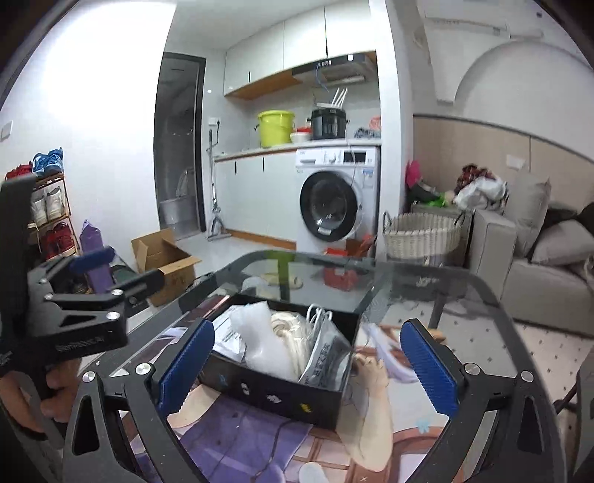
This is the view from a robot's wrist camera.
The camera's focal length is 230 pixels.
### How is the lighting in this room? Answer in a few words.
Bright indoor lighting

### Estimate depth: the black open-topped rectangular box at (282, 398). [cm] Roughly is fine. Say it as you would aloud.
Eighteen centimetres.

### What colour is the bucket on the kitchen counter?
The bucket is yellow-green.

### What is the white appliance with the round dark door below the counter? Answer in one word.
Washer

